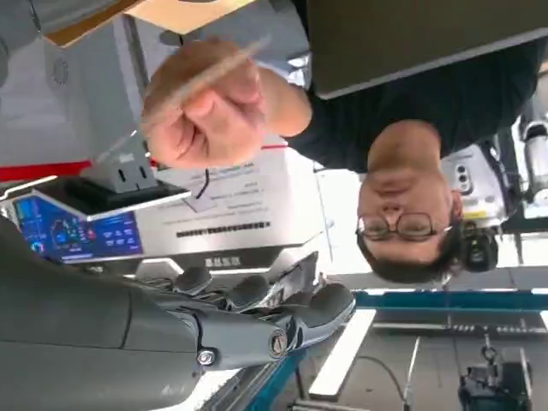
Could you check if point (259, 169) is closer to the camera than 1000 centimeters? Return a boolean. true
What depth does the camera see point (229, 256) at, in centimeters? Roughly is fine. roughly 532 centimeters
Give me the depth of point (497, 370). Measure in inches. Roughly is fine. roughly 75 inches
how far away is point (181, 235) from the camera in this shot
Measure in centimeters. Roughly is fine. roughly 541 centimeters
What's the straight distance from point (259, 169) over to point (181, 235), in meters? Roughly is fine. roughly 1.53 meters
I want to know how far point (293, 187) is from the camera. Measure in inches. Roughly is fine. roughly 198 inches
